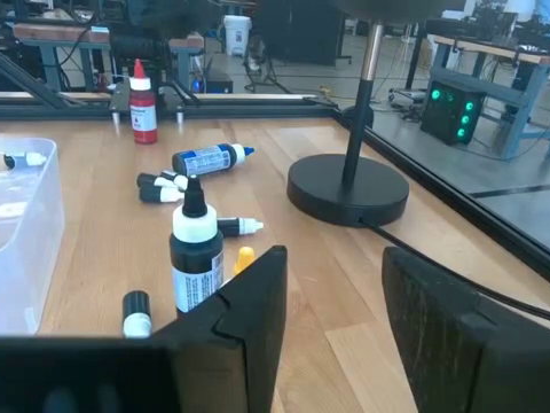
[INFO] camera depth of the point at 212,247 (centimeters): 23.9
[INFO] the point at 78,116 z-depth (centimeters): 66.5
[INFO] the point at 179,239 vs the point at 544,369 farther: point at 179,239
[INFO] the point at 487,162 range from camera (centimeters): 314.9
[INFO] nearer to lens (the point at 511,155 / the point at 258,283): point at 258,283
